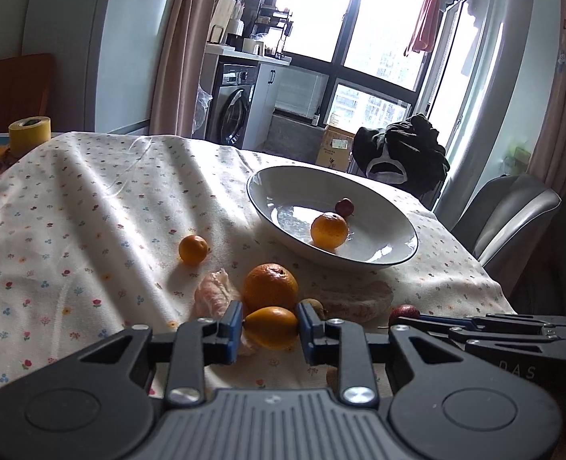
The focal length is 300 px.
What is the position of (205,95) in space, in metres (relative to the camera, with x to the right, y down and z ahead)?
(-0.382, -0.675, 1.351)

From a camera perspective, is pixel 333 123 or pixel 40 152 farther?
pixel 333 123

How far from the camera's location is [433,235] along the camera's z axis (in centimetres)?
43.3

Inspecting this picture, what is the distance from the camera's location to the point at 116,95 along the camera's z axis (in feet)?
2.728

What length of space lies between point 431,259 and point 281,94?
2710 millimetres

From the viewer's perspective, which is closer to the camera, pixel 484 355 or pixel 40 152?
pixel 484 355

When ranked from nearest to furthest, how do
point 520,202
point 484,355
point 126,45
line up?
point 484,355
point 126,45
point 520,202

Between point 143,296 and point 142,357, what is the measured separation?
0.132 m

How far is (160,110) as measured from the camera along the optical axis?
3.562 ft

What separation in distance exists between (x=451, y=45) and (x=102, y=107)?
2.220 m

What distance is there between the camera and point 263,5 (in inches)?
88.19

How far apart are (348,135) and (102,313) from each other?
2485 mm

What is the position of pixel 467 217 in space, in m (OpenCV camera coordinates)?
(0.819, -0.059, 1.139)

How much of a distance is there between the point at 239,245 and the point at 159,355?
0.640 feet

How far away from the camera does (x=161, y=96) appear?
1.051m

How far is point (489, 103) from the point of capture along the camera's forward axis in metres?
0.971

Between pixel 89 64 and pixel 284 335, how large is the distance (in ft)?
3.271

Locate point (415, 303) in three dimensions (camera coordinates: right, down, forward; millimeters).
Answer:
(136, 74, 277)

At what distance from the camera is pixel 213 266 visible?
0.251 metres

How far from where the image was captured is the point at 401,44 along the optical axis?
7.039 ft

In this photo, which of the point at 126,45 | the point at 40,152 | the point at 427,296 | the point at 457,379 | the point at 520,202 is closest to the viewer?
the point at 457,379

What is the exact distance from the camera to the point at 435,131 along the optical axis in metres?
1.127

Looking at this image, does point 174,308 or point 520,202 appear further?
point 520,202
